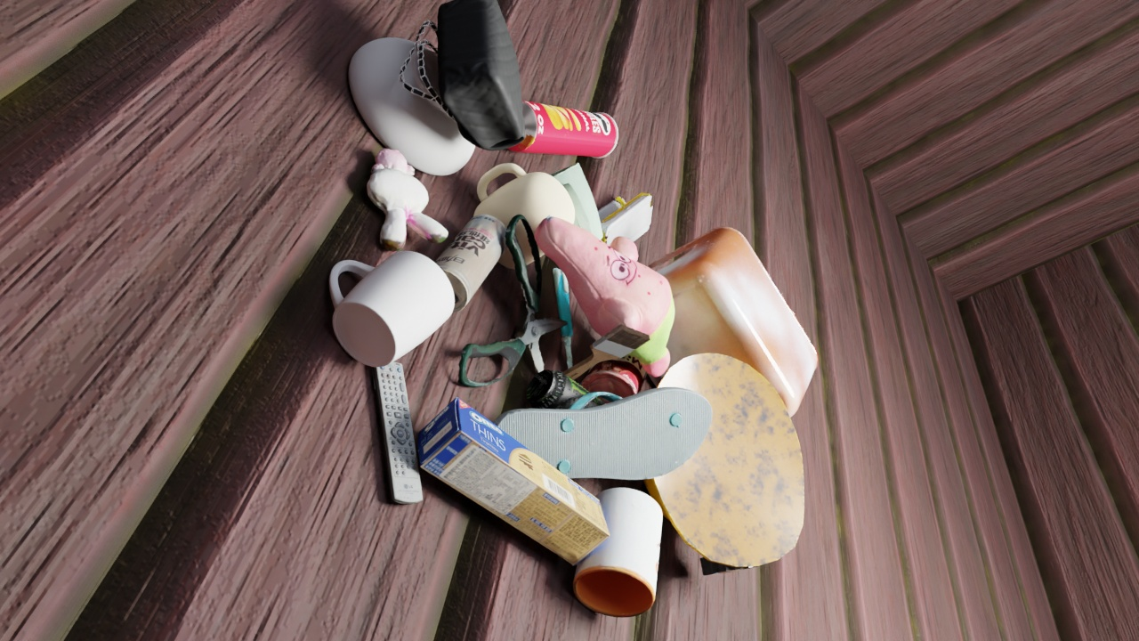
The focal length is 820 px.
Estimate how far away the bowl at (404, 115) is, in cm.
95.3
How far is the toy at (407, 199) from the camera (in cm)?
86.1
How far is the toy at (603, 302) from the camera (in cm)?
95.2
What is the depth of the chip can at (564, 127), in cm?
117.7
